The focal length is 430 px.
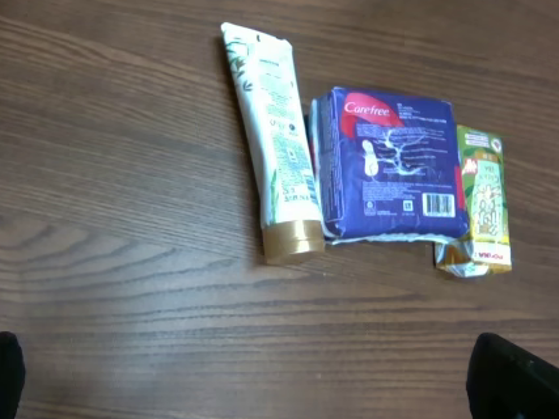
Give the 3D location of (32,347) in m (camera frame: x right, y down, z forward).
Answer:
(-0.174, 0.097, 0.283)

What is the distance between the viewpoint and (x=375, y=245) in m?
0.40

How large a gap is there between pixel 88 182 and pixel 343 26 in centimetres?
30.2

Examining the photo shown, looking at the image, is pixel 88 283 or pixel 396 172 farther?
pixel 396 172

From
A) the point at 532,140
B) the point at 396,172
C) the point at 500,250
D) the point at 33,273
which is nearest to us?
the point at 33,273

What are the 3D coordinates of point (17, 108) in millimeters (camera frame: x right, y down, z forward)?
(-206, -80, 315)

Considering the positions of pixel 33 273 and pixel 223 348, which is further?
pixel 223 348

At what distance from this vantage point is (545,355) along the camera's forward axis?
1.436 ft

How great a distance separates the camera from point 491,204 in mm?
403

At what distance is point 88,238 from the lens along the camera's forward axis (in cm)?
31.2

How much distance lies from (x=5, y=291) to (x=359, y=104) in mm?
307

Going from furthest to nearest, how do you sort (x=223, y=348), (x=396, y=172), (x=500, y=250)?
(x=500, y=250)
(x=396, y=172)
(x=223, y=348)

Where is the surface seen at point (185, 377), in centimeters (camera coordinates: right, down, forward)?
(-7.1, 12.7, 31.5)

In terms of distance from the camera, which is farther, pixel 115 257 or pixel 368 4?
pixel 368 4

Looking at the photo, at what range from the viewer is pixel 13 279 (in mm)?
288

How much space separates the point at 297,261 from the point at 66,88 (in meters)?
0.24

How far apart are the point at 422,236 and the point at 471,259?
0.05m

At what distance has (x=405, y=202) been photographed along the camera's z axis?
0.35 meters

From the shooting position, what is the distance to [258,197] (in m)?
0.37

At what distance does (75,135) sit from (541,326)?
1.546 ft

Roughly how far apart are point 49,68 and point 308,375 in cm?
32.8

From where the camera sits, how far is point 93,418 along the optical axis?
28.7cm

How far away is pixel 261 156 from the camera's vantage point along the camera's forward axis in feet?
1.13
